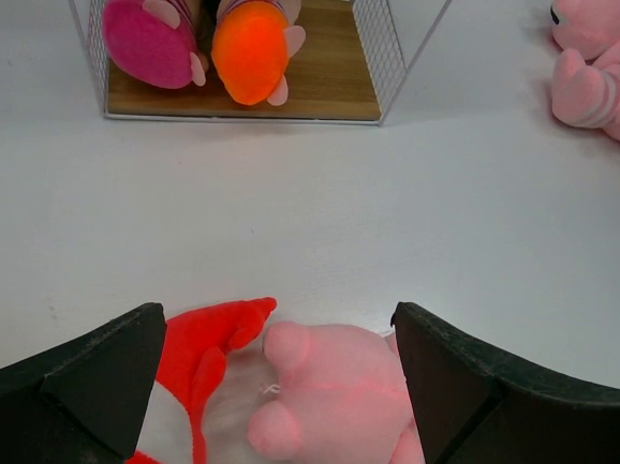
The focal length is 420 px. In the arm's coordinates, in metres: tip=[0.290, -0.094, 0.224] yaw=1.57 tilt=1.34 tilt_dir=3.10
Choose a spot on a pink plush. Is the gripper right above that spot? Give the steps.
Pink plush: pixel (339, 420)
Spot straight below the gripper: (240, 396)
Error right in the picture ~ 0.061 m
Error up in the picture ~ -0.024 m
Picture right, in the arm's axes = (cos(yaw), sin(yaw)) = (cos(1.57), sin(1.57)) = (0.001, 1.000)
Picture up, in the arm's axes = (-sin(yaw), cos(yaw)) = (-1.000, 0.001)
Move = error right * picture right + error up * picture up = 0.061 * (0.001, 1.000) + (-0.024) * (-1.000, 0.001) = (0.024, 0.061) m
New position = tip + move = (0.290, -0.094) + (0.024, 0.061) = (0.314, -0.033) m
Length of the move = sqrt(0.024**2 + 0.061**2) = 0.066 m
Lined up (within 0.02 m)? 0.066 >= 0.02, so no
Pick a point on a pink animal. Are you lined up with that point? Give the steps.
Pink animal: pixel (150, 42)
Spot straight below the gripper: (240, 396)
Error right in the picture ~ -0.096 m
Error up in the picture ~ 0.264 m
Picture right, in the arm's axes = (cos(yaw), sin(yaw)) = (cos(1.57), sin(1.57)) = (0.001, 1.000)
Picture up, in the arm's axes = (-sin(yaw), cos(yaw)) = (-1.000, 0.001)
Move = error right * picture right + error up * picture up = -0.096 * (0.001, 1.000) + 0.264 * (-1.000, 0.001) = (-0.264, -0.096) m
New position = tip + move = (0.290, -0.094) + (-0.264, -0.096) = (0.026, -0.190) m
Length of the move = sqrt((-0.264)**2 + (-0.096)**2) = 0.281 m
Lined up (within 0.02 m)? 0.281 >= 0.02, so no
